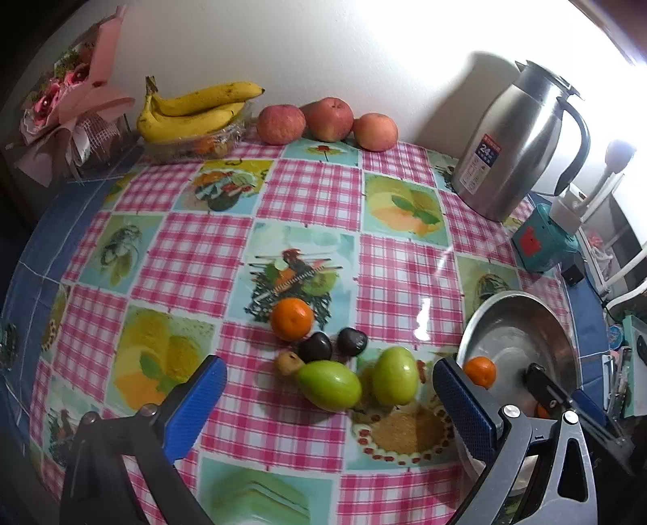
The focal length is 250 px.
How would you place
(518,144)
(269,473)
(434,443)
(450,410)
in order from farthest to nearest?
(518,144) > (434,443) > (269,473) > (450,410)

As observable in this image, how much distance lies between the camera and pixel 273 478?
154 millimetres

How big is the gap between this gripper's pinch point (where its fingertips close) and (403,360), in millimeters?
81

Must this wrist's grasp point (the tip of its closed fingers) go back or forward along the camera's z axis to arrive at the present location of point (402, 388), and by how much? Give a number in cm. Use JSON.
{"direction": "forward", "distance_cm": 4.0}

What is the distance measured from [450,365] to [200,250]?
25.3 cm

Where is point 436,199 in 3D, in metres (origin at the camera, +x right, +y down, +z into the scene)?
(0.156, -0.123, 0.319)

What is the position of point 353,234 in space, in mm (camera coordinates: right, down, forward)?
(28, -55, 272)

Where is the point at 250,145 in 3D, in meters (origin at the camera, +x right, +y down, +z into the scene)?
(-0.126, -0.226, 0.344)

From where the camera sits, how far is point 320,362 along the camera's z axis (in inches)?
6.74

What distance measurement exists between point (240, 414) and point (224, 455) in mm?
42

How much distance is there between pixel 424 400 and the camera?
197 millimetres

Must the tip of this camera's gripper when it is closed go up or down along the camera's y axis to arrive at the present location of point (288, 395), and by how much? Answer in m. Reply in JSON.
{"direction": "down", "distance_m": 0.058}

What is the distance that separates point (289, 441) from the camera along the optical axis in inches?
6.76

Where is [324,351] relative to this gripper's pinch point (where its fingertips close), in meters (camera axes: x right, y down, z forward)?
(-0.002, 0.018, 0.061)

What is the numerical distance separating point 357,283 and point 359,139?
0.253 meters

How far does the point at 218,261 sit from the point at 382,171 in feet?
0.848

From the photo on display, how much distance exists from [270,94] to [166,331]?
0.400 m

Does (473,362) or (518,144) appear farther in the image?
(518,144)

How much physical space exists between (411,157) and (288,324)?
35.4cm

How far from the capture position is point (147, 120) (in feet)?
0.802

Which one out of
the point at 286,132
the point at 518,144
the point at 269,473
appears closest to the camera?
the point at 269,473

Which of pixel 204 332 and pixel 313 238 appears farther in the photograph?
pixel 313 238

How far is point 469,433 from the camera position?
6.7 centimetres

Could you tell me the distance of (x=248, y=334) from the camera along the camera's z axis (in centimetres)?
21.0

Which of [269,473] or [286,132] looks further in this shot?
[286,132]

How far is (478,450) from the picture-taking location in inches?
2.33

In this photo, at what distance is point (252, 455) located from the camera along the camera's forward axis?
0.161m
